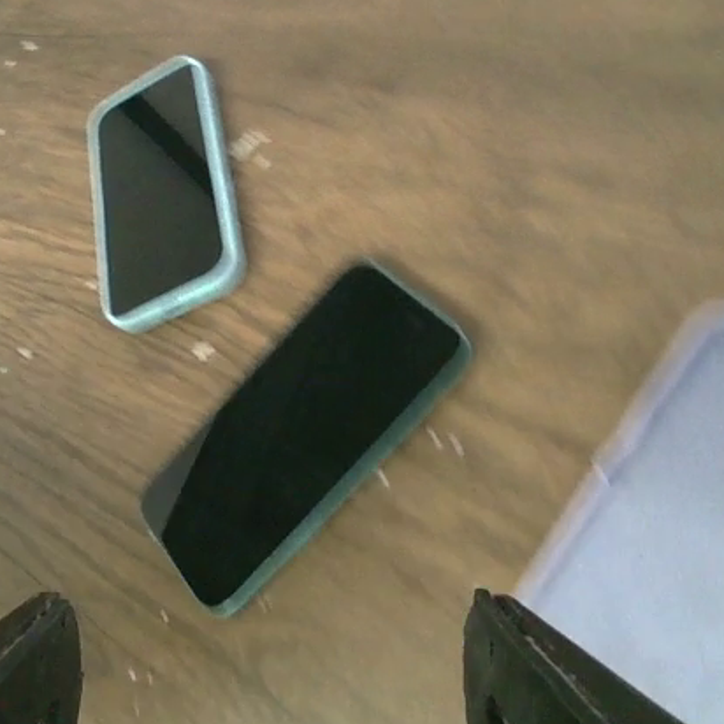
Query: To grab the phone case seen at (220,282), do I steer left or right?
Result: Left.
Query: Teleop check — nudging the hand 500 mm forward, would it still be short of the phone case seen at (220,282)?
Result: No
